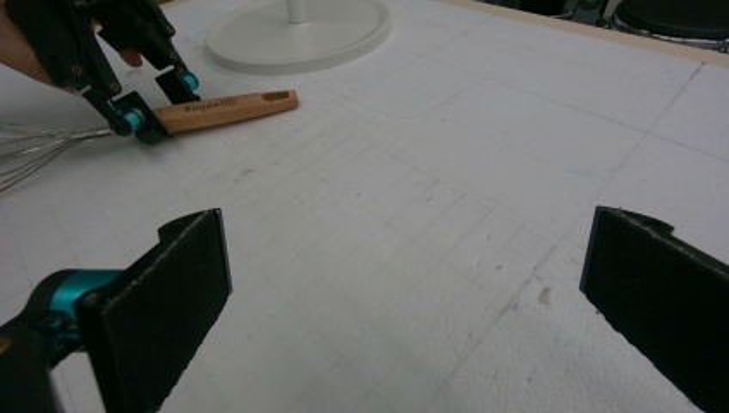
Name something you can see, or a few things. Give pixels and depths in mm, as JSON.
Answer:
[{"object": "whisk handle", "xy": [229, 112], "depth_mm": 292}]

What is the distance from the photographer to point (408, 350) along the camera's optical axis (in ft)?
0.534

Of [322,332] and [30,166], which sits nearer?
[322,332]

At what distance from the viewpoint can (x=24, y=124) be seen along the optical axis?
340 mm

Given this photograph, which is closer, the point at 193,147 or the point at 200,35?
the point at 193,147

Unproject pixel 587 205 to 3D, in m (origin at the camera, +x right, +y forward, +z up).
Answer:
(0.127, 0.212, 0.000)

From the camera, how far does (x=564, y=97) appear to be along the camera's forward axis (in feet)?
0.962

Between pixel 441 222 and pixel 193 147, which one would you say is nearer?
pixel 441 222

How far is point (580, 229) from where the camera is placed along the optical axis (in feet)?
0.657

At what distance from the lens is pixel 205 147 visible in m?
0.288

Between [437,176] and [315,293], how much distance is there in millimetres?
109

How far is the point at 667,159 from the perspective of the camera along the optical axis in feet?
0.765

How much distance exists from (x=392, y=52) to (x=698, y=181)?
27.0 cm

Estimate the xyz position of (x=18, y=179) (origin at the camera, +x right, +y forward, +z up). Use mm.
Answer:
(-262, 281, 20)

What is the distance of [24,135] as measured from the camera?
1.073 feet

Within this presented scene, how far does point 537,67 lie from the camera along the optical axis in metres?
0.331

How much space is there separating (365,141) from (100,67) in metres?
0.184

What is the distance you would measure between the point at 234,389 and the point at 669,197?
249mm
